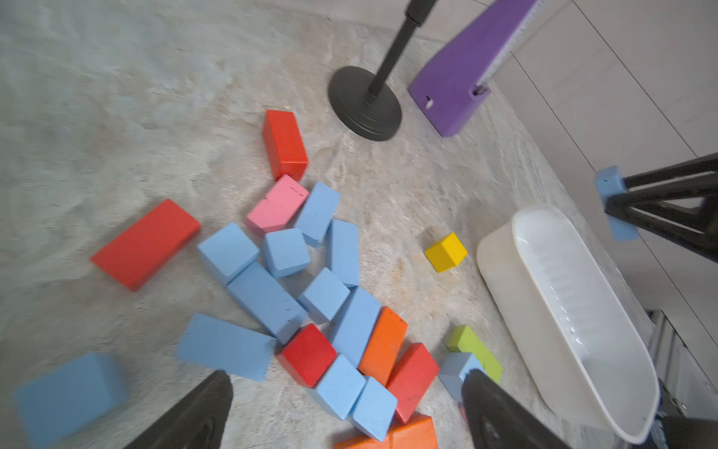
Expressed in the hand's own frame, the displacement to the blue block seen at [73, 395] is 0.13 m to the left, 0.03 m down and 0.01 m forward.
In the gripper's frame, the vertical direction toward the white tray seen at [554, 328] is down.
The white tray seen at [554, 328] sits 0.27 m from the gripper's fingertips.
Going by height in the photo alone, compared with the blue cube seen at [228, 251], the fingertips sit lower.
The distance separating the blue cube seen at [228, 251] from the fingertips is 0.12 m.
